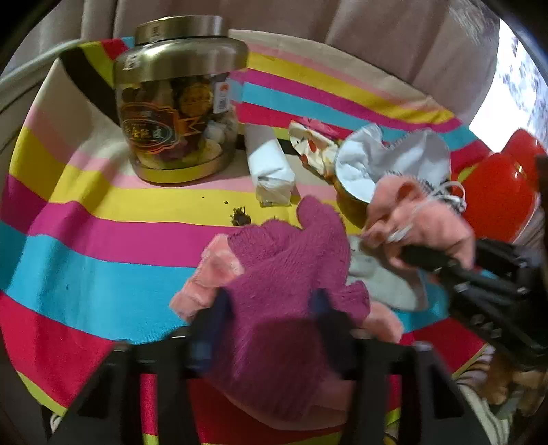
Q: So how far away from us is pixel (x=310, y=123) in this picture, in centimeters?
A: 29.9 cm
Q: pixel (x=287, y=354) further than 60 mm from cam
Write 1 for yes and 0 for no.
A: 1
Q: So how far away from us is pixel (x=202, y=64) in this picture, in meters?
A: 0.117 m
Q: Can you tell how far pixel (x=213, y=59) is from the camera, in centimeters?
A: 11.8 cm
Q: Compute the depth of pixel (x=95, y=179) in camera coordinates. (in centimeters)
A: 15.8 cm
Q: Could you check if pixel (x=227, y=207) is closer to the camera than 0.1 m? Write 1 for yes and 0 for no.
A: 0
